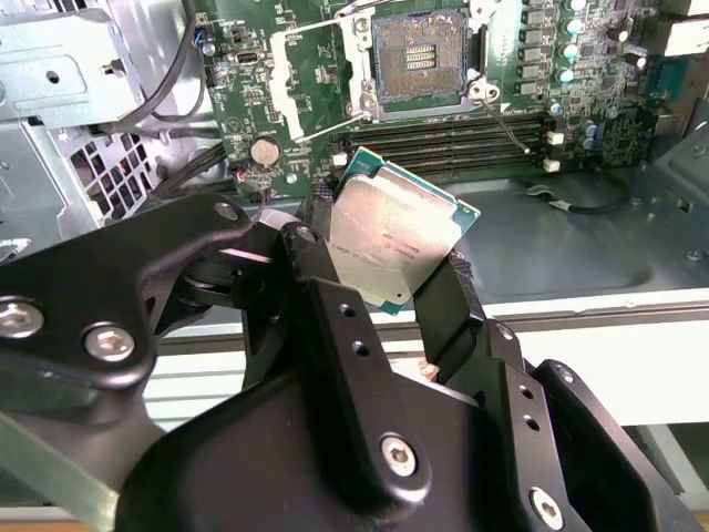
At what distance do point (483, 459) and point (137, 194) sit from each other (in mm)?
308

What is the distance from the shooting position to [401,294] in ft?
0.526

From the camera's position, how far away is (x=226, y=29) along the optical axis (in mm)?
273

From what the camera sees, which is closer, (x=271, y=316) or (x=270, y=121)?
(x=271, y=316)

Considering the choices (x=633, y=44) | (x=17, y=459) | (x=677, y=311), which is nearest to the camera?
(x=17, y=459)

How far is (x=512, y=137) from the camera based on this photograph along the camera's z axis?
30.5cm

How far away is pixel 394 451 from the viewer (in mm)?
64

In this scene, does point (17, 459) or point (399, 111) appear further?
point (399, 111)

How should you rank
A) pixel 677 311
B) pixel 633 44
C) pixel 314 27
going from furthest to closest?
1. pixel 633 44
2. pixel 314 27
3. pixel 677 311

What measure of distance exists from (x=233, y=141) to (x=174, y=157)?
0.060m

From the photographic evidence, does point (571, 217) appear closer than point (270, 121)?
Yes

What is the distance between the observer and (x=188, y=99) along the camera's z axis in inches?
12.36

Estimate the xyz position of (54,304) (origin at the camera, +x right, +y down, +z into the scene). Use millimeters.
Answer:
(-45, 6, 65)

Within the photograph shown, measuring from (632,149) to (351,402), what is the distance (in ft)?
1.083

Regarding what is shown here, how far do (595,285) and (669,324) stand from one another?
37mm

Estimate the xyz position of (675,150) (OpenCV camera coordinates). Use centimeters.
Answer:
(19.3, -6.8, 25.9)

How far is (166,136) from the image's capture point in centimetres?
32.6

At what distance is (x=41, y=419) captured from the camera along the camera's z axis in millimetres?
58

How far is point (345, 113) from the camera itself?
0.991 ft

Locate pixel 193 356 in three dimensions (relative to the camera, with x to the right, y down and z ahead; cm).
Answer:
(-9.3, 5.4, 25.4)

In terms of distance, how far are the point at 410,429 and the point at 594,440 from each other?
2.04 inches

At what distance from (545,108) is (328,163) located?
0.507 ft

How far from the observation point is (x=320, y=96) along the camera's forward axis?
0.296m
